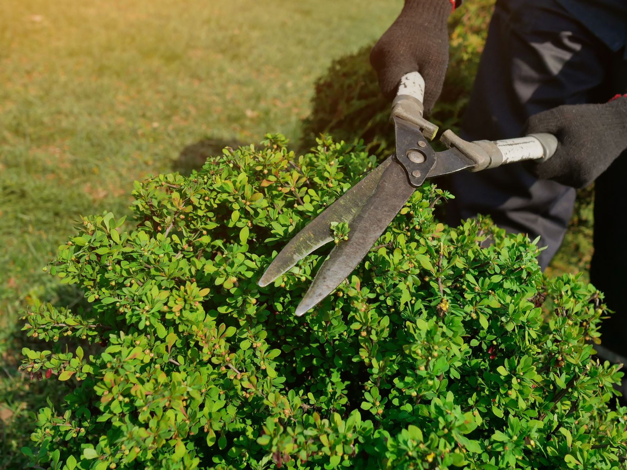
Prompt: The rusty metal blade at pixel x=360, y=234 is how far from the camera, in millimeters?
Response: 708 millimeters.

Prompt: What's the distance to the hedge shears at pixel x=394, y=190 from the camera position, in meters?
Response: 0.750 meters.

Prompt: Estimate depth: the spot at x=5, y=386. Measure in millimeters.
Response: 1104 millimeters.

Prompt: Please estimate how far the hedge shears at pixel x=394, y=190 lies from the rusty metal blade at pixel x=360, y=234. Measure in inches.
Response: 3.3 inches.

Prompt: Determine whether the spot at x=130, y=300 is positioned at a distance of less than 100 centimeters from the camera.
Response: Yes.

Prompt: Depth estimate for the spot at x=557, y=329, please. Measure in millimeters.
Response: 726 millimeters.

